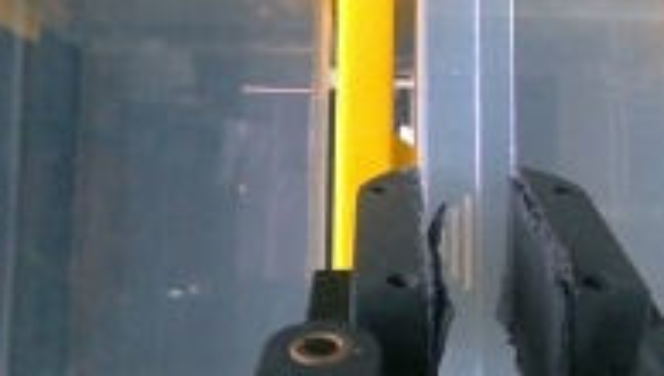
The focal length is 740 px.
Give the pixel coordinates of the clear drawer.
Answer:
(652, 186)

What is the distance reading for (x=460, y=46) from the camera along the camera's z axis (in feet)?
0.288

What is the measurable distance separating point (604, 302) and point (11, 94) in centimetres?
13.8

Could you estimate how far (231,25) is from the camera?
0.171 meters

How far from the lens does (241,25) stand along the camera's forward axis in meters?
0.170

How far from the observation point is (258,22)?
16.9 centimetres

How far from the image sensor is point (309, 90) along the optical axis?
0.577 feet

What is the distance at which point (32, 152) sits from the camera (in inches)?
6.82

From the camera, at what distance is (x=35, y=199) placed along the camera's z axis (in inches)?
6.86

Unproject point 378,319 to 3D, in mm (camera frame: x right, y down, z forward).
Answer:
(5, 14, 76)

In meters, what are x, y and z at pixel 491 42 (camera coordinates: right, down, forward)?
(0.019, -0.017, 0.087)

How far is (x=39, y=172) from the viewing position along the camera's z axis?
0.573ft
